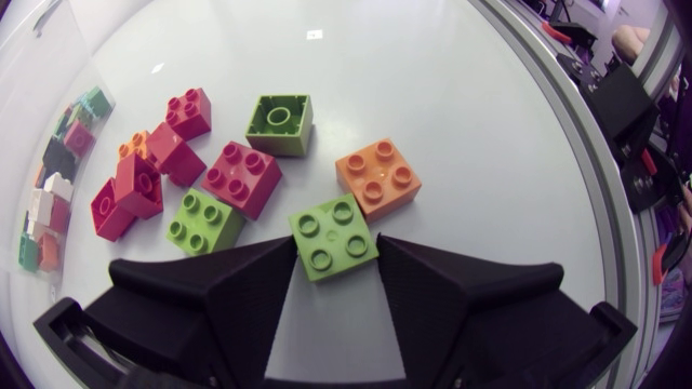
1. Am I right that the green brick near [337, 247] is wider than 2 cm? Return a boolean.
True
2. Estimate the camera's range to the green brick near [337, 247].
10.6 cm
